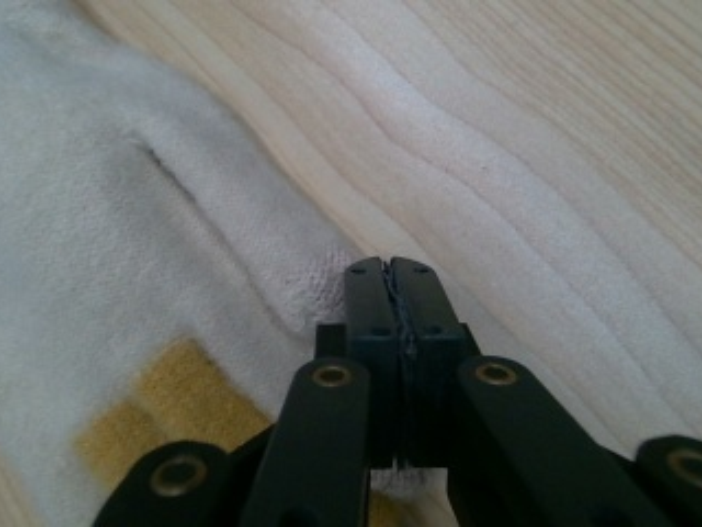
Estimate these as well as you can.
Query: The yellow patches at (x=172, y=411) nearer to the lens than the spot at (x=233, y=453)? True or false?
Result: False.
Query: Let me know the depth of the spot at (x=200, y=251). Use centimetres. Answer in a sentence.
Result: From where the picture was taken, the spot at (x=200, y=251) is about 9.5 cm away.
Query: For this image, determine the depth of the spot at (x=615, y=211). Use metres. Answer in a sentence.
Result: From where the picture was taken, the spot at (x=615, y=211) is about 0.115 m away.
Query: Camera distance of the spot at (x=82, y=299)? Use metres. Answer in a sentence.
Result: The spot at (x=82, y=299) has a depth from the camera of 0.091 m.
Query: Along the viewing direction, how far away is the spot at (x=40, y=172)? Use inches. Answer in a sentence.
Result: Seen from the camera, the spot at (x=40, y=172) lies at a depth of 3.8 in.
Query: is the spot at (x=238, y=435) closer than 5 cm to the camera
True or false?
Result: False.
